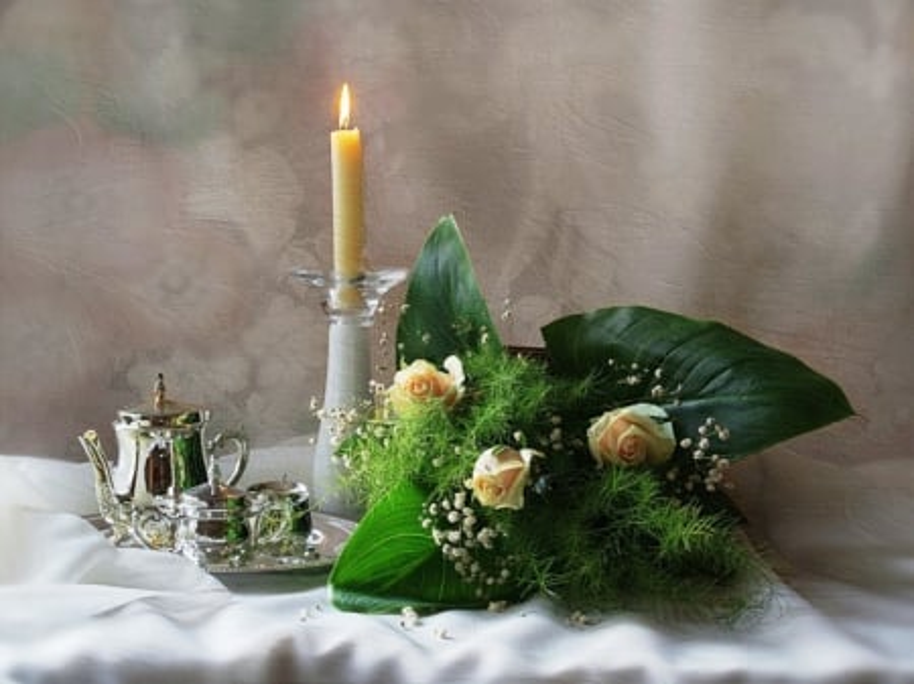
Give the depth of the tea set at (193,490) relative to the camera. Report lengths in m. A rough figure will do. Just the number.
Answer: 1.66
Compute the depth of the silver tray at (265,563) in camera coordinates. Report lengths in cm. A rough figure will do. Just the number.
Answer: 164
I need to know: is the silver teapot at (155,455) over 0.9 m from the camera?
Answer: Yes.
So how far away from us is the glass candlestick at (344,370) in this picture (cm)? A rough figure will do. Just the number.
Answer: 177
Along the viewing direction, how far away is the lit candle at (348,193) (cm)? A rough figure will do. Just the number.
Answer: 174
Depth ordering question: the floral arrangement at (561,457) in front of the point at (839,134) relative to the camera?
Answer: Yes.
